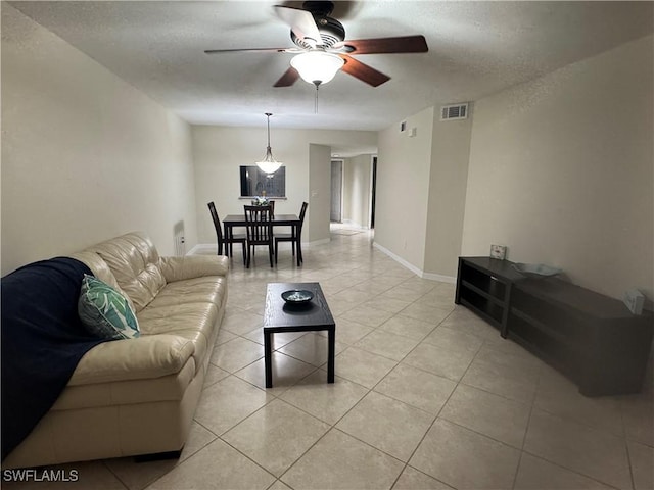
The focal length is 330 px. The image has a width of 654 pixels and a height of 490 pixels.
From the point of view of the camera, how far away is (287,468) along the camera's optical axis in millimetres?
1581

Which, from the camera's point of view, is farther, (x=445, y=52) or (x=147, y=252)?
(x=147, y=252)

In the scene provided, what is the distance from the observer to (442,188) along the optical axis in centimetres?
442

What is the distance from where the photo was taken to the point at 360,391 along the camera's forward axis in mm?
2168

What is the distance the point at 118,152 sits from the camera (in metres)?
3.13

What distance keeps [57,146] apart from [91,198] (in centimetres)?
52

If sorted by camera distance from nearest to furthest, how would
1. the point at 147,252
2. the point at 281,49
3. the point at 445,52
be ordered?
1. the point at 281,49
2. the point at 445,52
3. the point at 147,252

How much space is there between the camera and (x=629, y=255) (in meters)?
2.33

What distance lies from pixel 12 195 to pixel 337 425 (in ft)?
7.31

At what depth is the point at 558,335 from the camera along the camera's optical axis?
235 cm

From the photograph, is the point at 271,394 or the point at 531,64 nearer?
the point at 271,394

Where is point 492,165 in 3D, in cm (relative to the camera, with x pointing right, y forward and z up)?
(191, 382, 91)

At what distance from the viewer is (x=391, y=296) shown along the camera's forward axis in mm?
3986

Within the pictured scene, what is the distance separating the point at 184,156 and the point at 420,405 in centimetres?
536

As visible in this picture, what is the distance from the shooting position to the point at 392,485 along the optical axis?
1.50 m

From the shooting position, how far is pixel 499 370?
2.44 metres

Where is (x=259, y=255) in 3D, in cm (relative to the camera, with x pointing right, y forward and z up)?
(-124, 603, -20)

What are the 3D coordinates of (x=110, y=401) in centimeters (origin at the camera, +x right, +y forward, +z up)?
(-97, 148, -70)

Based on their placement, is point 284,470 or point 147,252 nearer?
point 284,470

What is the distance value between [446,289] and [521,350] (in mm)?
1589

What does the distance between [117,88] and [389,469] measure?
378 centimetres

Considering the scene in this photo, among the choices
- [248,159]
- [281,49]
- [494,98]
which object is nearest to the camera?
[281,49]

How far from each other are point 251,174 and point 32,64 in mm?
4558
